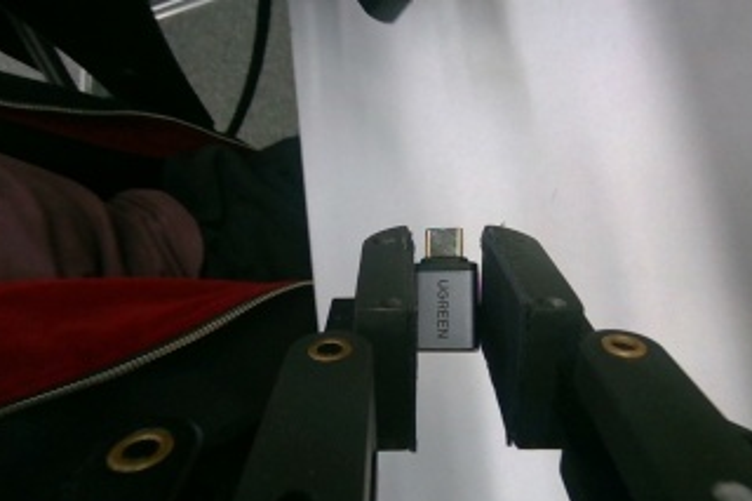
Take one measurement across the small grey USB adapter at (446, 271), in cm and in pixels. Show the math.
Physical size ≈ 2.4 cm
Endpoints: (445, 228), (448, 348)
Size in pixels = √((448 − 445)² + (348 − 228)²) = 120 px
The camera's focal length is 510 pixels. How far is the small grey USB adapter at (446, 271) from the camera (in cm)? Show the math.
Depth = focal length × physical size ÷ size in pixels = 510 × 2.4 ÷ 120 = 10.2 cm
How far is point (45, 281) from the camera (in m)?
0.23
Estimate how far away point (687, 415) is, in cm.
6.0
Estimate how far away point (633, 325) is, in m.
0.23
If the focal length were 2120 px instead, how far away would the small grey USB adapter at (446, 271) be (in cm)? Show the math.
Depth = focal length × physical size ÷ size in pixels = 2120 × 2.4 ÷ 120 = 42.4 cm
